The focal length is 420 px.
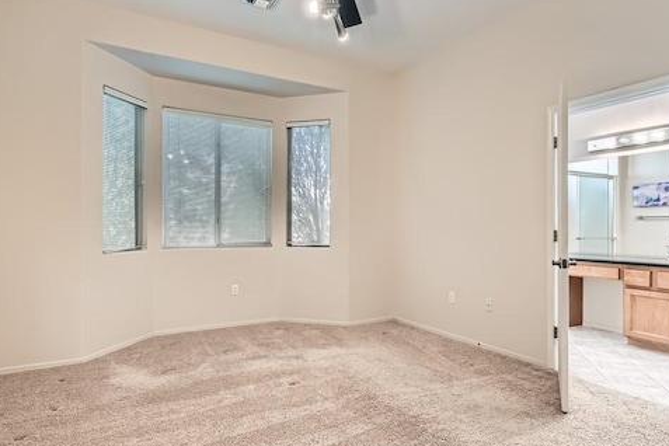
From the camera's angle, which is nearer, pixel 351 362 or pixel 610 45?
pixel 610 45

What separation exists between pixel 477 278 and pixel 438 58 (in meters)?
2.27

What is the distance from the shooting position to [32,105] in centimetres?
331

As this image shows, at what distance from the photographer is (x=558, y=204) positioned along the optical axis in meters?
2.62

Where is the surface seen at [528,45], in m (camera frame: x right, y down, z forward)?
(1.58, -1.44, 3.40)

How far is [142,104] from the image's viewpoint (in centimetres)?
415

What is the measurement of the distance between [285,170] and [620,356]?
3.79 meters

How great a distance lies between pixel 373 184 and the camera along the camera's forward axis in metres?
4.89

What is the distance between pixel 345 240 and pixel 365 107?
1.54 meters

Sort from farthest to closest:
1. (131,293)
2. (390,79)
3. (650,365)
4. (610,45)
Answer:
(390,79) → (131,293) → (650,365) → (610,45)

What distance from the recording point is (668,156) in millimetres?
4539

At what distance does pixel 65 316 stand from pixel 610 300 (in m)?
5.22

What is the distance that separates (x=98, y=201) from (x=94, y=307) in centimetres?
89

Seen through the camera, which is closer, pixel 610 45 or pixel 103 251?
pixel 610 45

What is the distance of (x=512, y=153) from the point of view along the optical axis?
139 inches

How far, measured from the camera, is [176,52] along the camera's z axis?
3.84 metres

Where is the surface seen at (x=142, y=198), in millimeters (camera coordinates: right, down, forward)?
(-1887, -241, 4245)

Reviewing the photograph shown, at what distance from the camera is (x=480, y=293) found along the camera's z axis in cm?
383

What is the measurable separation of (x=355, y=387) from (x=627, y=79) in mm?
2732

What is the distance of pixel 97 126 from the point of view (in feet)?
11.8

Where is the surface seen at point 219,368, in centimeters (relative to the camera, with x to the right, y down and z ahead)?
(-89, 113, 332)

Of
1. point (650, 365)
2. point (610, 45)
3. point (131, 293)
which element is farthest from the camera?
point (131, 293)

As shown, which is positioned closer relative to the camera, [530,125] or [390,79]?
[530,125]
